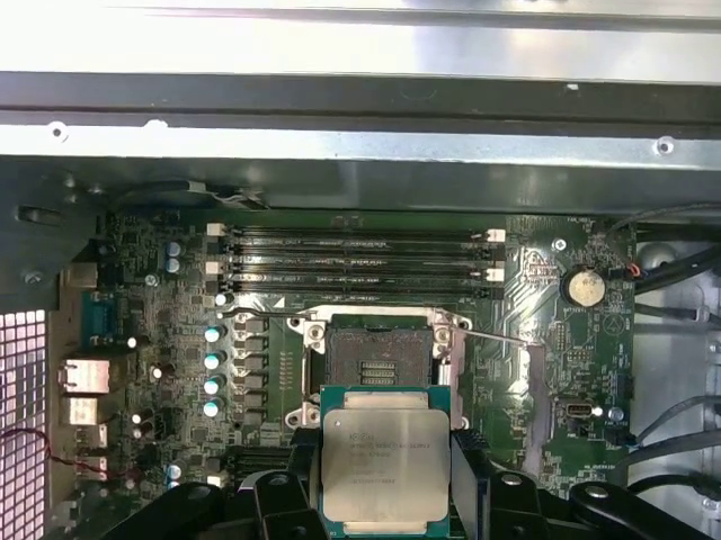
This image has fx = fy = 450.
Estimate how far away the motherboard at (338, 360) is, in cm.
24.8
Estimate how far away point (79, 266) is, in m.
0.228
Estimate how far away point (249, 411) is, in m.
0.249
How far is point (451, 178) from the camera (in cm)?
16.8
